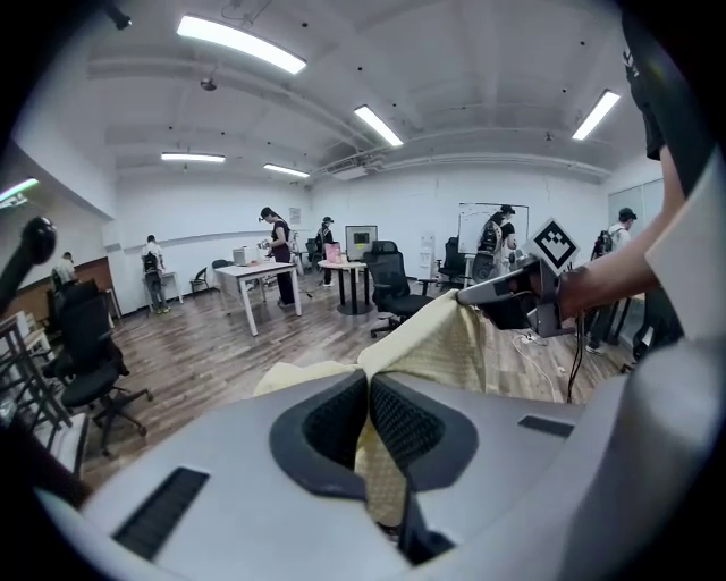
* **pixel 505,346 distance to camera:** 145 cm
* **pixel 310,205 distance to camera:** 555 cm
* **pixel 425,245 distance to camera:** 364 cm
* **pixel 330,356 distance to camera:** 151 cm
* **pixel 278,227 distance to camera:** 234 cm
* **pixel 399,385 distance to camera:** 9 cm
